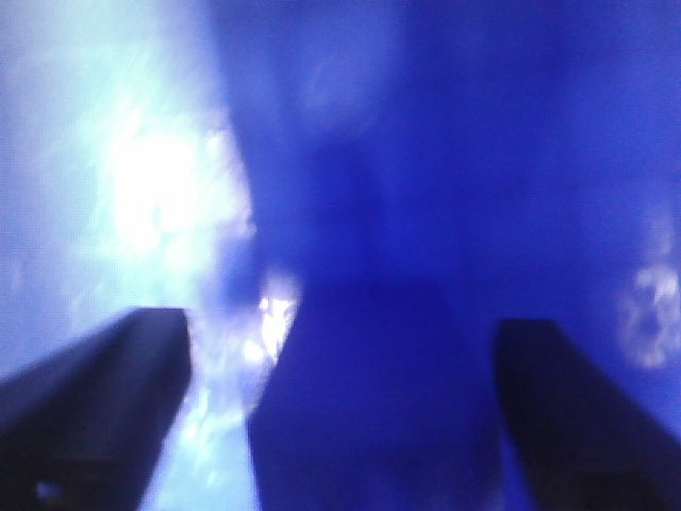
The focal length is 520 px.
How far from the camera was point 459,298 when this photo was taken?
5.88 inches

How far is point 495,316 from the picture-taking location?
0.488 feet

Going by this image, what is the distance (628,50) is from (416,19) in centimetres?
5.4

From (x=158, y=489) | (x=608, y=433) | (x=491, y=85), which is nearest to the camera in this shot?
(x=608, y=433)

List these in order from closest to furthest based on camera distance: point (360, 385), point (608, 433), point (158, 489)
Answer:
point (608, 433) < point (360, 385) < point (158, 489)

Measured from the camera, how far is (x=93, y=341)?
0.10 metres

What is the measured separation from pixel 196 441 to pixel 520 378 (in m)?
0.11

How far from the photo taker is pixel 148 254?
0.15 m

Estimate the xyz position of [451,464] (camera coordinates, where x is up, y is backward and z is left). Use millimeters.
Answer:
(-36, -83, -19)

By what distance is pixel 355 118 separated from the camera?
0.14m

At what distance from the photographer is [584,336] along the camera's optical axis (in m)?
0.15

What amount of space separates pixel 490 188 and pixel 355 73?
0.05 metres

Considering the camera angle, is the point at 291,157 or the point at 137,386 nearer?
the point at 137,386

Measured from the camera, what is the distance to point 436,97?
140 mm

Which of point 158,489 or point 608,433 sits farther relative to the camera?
point 158,489

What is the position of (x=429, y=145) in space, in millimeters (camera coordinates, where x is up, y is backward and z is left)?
(24, -143, -27)

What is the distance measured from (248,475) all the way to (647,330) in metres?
0.12

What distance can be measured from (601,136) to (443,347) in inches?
2.78

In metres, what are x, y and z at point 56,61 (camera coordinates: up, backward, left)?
(0.048, -0.148, 0.075)

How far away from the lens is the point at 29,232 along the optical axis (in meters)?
0.15

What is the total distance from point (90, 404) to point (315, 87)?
0.311 ft

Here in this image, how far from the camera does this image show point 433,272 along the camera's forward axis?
14.9 centimetres

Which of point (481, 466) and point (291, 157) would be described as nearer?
point (481, 466)
